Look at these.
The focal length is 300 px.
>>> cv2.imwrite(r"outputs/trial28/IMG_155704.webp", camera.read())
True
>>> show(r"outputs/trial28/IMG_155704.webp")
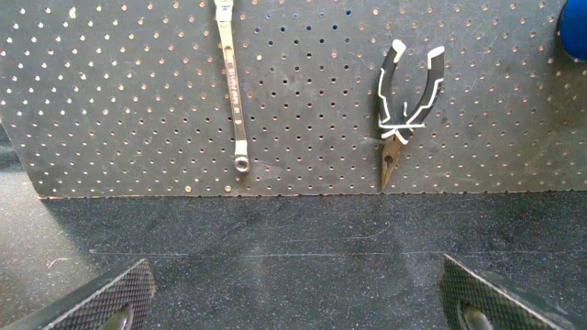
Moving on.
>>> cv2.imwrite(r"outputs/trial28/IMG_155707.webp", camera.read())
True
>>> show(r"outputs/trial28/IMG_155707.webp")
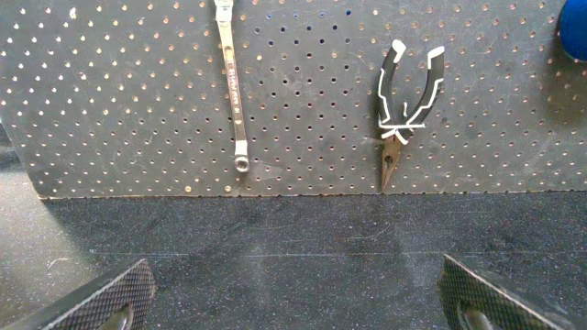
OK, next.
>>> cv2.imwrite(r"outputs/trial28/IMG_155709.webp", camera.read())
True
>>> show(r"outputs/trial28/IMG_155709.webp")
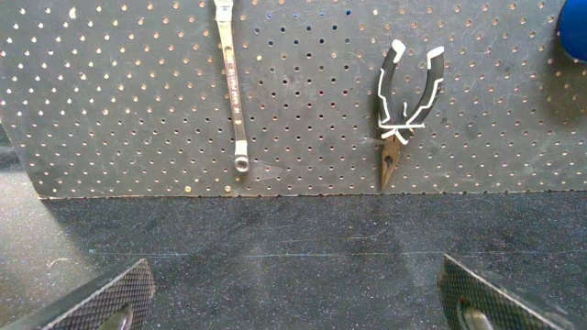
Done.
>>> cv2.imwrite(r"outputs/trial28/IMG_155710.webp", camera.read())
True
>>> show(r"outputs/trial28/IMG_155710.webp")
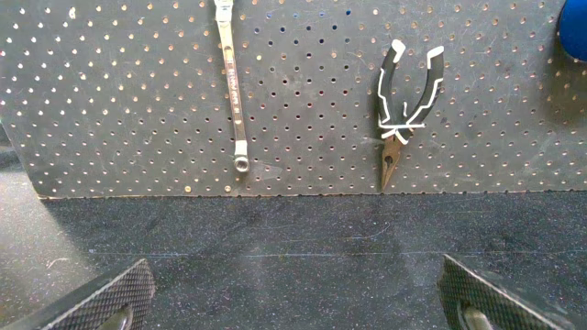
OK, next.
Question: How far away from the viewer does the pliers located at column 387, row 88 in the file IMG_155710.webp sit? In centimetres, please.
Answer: 29.6 centimeters

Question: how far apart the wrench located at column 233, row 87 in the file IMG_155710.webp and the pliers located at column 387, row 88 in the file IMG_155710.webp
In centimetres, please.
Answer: 15.7 centimeters

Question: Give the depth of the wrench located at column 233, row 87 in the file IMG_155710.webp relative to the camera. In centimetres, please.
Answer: 30.9 centimeters

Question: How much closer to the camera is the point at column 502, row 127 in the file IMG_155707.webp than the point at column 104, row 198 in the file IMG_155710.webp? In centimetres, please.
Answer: 6.2 centimeters

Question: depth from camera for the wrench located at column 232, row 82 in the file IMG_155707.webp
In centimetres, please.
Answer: 30.6 centimeters

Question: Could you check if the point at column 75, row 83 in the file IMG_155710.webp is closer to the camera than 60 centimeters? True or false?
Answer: true

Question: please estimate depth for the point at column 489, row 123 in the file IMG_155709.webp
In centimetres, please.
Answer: 33.0 centimeters

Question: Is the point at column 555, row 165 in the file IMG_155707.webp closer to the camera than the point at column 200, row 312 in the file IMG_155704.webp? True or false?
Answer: false

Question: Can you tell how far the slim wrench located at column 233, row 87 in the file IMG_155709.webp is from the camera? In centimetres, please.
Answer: 30.9 centimeters

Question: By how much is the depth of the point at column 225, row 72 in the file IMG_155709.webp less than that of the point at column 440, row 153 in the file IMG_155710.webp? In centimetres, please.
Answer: 4.8 centimeters

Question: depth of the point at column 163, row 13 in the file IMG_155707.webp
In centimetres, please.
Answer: 29.1 centimeters

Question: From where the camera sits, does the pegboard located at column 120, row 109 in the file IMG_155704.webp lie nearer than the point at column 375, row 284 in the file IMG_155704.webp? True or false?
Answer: false

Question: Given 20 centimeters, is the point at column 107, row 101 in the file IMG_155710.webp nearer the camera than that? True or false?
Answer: false

